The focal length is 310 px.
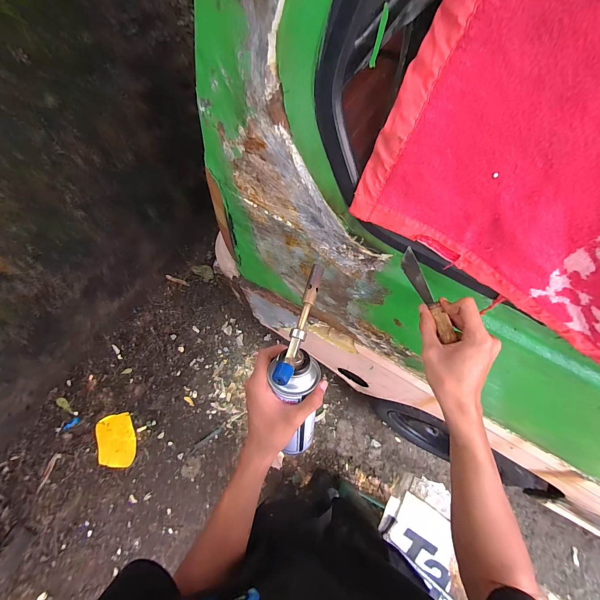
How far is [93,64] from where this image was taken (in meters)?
0.985

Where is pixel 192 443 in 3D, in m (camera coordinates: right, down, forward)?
(-0.445, 0.590, 1.256)

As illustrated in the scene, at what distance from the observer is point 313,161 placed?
0.370 m

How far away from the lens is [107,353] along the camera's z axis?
1.390 meters

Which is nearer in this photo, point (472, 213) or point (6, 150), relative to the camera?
point (472, 213)

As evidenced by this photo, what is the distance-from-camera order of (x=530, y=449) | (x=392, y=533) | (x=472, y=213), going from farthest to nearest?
1. (x=392, y=533)
2. (x=530, y=449)
3. (x=472, y=213)

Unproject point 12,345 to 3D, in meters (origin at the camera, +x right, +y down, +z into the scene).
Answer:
(-1.028, 0.164, 1.091)

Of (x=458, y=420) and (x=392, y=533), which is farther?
(x=392, y=533)

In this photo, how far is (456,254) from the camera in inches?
13.80

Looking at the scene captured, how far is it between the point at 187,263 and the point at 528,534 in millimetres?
1950

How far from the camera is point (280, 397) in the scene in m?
0.370

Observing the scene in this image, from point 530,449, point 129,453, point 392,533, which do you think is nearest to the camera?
point 530,449

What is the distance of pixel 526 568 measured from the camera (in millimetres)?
335

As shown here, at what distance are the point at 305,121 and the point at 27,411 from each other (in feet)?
5.057

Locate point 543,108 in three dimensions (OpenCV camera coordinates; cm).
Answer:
(18.8, -14.7, 23.5)

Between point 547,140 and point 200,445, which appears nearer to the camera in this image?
point 547,140

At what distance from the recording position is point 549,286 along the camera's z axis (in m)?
0.320

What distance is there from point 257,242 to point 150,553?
121.0 centimetres

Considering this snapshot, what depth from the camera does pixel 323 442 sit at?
1.297m

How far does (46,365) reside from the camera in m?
1.229

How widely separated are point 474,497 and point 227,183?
1.740 feet

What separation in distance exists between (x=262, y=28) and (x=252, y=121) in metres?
0.091

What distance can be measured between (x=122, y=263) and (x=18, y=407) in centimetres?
68.2
